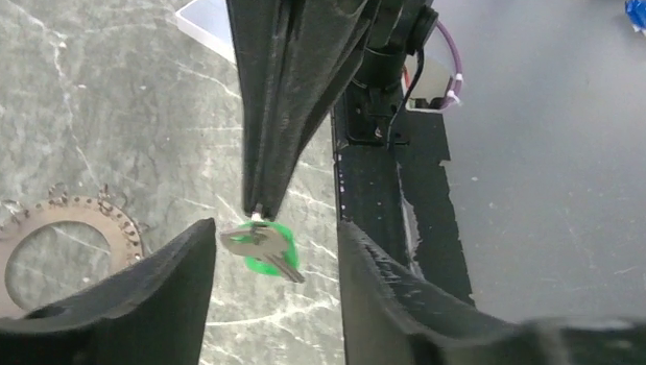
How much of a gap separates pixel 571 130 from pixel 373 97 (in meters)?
0.24

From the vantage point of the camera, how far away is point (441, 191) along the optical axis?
1.555ft

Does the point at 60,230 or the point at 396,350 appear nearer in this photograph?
the point at 396,350

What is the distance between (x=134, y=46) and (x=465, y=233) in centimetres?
43.2

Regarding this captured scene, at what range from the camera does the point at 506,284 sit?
16.96 inches

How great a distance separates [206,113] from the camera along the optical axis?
48.9cm

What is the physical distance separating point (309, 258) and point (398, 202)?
10.9 cm

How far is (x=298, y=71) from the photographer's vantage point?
0.13m

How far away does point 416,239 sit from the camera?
1.446 ft

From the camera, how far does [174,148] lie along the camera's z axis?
1.509ft

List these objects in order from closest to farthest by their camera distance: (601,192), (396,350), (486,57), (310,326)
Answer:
(396,350) → (310,326) → (601,192) → (486,57)

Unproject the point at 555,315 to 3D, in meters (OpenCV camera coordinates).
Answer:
(0.211, 0.121, 0.422)

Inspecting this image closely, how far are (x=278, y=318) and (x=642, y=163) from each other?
453 millimetres

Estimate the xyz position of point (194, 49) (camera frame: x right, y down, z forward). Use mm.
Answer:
(-157, -162, 537)

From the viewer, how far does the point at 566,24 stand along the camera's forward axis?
0.66m

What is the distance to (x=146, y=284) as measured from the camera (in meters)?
0.09

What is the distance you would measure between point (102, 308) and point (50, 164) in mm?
428

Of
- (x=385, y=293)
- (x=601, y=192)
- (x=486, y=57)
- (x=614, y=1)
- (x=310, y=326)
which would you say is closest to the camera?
(x=385, y=293)

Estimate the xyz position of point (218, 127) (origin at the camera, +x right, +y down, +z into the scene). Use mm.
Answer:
(-113, -59, 481)

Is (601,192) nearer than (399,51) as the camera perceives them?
No

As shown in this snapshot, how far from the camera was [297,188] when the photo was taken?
0.46m

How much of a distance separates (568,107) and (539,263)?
0.23 metres

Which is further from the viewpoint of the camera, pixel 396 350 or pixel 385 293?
pixel 385 293
